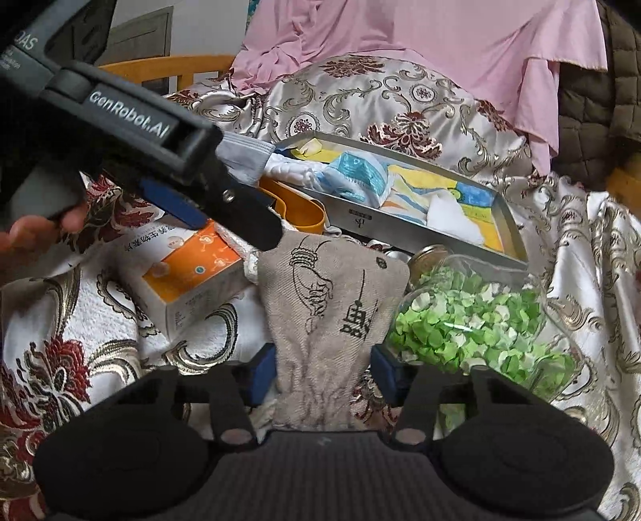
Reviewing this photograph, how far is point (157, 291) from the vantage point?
161mm

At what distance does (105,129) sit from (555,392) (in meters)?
0.267

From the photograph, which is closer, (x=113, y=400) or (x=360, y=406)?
(x=113, y=400)

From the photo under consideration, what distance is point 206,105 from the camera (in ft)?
1.339

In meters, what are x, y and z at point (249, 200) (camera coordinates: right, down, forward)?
(-0.029, -0.031, 0.112)

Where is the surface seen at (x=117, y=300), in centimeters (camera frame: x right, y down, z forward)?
(-12.7, 1.3, 15.1)

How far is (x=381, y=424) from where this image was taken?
0.532ft

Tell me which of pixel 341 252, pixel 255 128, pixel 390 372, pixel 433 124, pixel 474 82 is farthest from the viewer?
pixel 474 82

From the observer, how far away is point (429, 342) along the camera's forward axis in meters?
0.174

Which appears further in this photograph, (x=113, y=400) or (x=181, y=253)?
(x=181, y=253)

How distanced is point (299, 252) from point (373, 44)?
97.3 cm

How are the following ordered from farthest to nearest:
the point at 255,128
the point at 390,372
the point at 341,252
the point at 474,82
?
1. the point at 474,82
2. the point at 255,128
3. the point at 341,252
4. the point at 390,372

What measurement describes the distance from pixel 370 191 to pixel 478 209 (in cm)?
21.6

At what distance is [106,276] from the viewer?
0.524 feet

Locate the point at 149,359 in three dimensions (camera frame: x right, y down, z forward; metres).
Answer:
(-0.104, 0.047, 0.150)

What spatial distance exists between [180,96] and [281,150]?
10.69 inches

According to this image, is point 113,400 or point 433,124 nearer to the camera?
point 113,400

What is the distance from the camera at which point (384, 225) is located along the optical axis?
0.280 meters

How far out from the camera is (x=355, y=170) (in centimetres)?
30.4

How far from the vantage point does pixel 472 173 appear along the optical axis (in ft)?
1.671

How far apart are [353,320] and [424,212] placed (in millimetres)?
229

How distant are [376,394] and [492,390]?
11.1 centimetres

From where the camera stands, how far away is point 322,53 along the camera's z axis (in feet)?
2.636
